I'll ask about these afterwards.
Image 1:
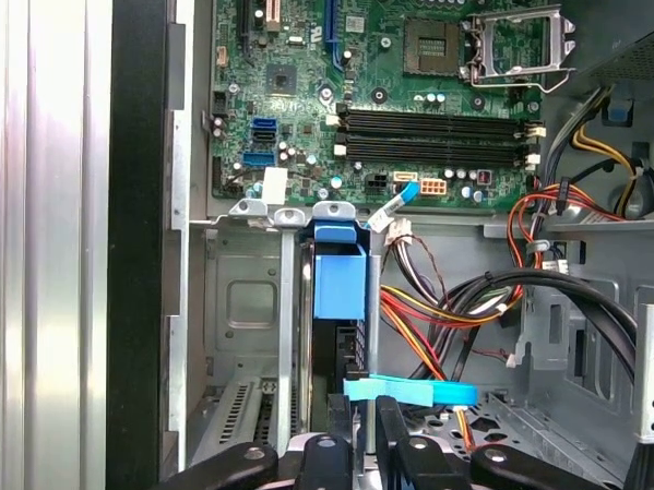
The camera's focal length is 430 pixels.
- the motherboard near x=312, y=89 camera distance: 31.3 centimetres
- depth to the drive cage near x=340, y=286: 17.7 centimetres
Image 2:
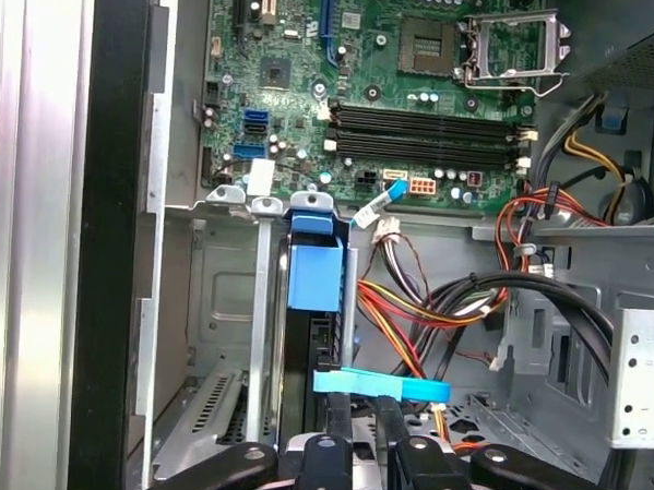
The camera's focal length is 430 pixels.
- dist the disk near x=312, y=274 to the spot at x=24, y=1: 31.9 centimetres
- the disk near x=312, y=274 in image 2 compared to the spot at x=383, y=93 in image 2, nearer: the disk near x=312, y=274 in image 2
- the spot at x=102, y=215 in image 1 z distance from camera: 32.3 centimetres
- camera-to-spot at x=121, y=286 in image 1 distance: 15.4 centimetres
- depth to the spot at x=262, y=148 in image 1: 31.0 centimetres
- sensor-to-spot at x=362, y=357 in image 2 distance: 33.1 centimetres
